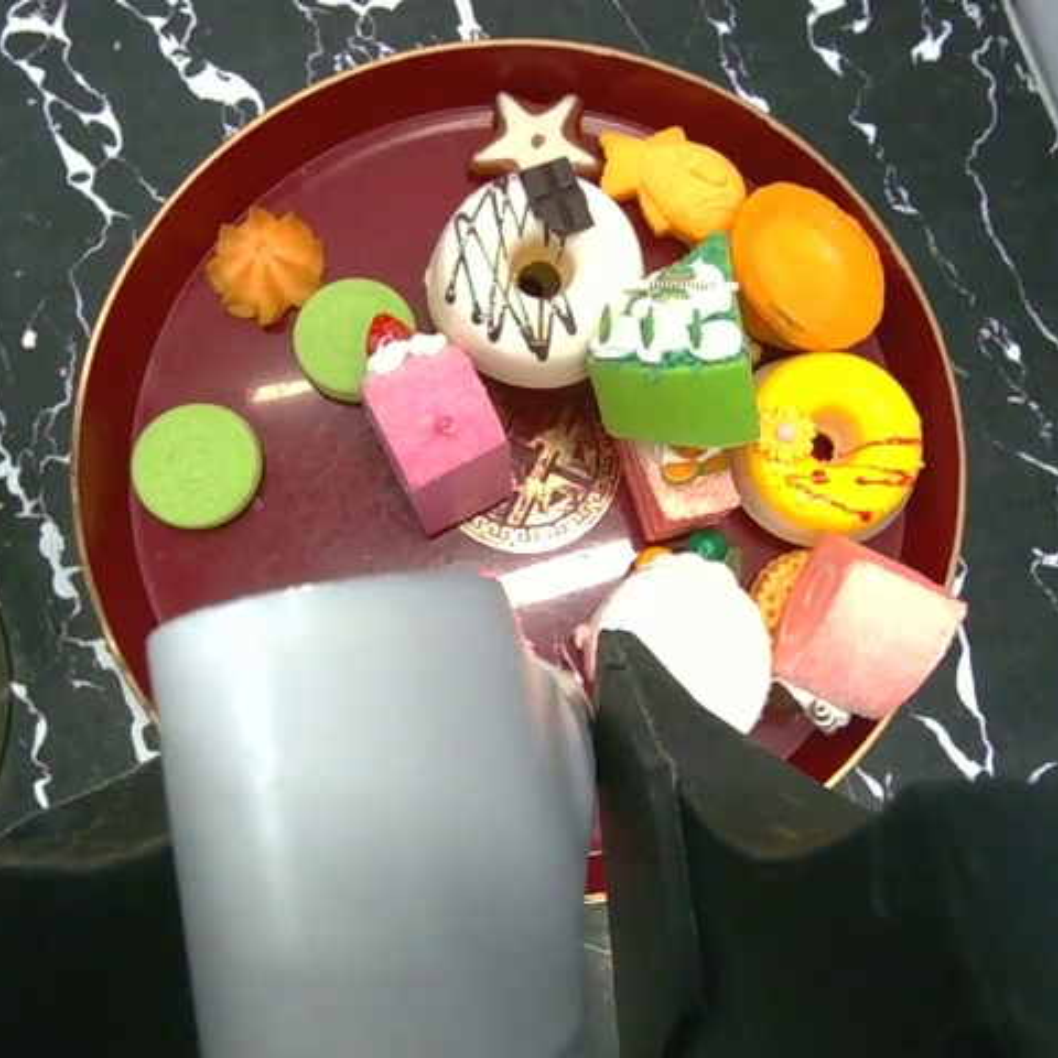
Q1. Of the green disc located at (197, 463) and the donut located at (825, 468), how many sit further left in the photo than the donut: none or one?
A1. One.

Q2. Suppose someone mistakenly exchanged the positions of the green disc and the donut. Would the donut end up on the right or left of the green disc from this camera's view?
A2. Left.

